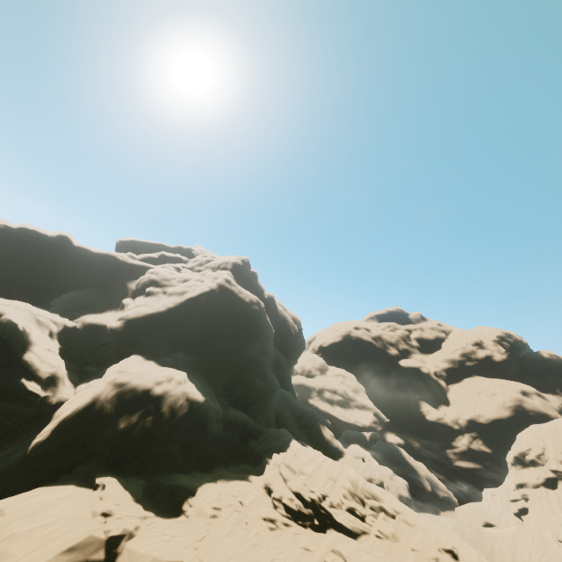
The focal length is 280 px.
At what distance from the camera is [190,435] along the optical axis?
81.7ft

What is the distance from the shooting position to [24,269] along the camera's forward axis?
131 ft

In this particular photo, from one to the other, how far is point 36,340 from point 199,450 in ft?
54.3

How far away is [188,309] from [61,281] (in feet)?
70.2

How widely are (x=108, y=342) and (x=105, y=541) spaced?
2087cm

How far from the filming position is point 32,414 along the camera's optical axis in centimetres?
2197

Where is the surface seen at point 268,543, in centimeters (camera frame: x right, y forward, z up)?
(-73, 1617, -1514)

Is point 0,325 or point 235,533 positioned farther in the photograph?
point 0,325

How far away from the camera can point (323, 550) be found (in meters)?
15.9

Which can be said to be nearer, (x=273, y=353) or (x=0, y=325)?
(x=0, y=325)

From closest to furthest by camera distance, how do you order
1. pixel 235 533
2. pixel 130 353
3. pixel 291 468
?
pixel 235 533 < pixel 291 468 < pixel 130 353

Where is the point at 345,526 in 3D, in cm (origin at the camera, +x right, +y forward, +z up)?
(414, 1802, -1574)

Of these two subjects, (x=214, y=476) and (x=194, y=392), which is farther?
(x=194, y=392)

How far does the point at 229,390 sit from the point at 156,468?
15469 millimetres

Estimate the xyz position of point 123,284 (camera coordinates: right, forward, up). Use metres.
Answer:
(-23.23, 41.41, -0.45)

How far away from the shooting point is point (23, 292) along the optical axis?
39000mm

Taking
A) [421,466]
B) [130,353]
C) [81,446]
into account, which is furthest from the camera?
[421,466]

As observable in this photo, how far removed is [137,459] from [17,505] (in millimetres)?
6636

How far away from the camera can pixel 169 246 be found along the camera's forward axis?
64312 millimetres

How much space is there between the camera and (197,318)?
127ft

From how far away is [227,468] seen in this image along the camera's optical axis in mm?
25719

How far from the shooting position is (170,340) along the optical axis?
115 ft

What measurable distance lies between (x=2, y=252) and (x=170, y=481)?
1595 inches
